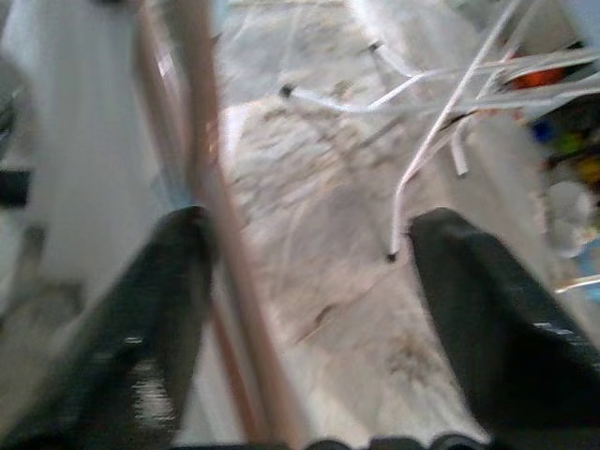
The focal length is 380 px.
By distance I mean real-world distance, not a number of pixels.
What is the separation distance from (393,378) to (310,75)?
0.937 meters

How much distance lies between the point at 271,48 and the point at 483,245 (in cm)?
121.1

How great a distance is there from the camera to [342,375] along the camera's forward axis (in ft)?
3.235

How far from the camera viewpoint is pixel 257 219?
0.986 metres

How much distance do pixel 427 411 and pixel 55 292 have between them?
1011 millimetres

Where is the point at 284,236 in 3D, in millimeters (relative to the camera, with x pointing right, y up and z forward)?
(-40, -40, 1010)

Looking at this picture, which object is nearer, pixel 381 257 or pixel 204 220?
pixel 204 220

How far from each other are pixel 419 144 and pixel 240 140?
46.9 centimetres

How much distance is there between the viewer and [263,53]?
1137 millimetres

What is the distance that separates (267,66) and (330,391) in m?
0.916

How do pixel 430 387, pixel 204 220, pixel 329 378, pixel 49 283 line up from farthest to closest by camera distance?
pixel 430 387 → pixel 329 378 → pixel 49 283 → pixel 204 220

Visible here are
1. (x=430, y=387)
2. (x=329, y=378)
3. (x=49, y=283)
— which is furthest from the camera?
(x=430, y=387)

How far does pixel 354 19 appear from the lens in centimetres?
140.4

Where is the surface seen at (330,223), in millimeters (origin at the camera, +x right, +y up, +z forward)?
(87, -6, 1100)

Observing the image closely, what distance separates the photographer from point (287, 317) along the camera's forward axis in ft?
3.125

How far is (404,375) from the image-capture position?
3.578 feet

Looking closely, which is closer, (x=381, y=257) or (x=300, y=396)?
(x=300, y=396)

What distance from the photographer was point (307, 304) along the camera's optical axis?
0.989 meters

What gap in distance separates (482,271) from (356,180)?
1149mm

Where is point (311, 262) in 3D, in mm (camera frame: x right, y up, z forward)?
(32, -111, 1030)

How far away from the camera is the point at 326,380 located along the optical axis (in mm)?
959

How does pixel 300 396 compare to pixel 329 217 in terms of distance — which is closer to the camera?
pixel 300 396

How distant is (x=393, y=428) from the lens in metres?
1.025
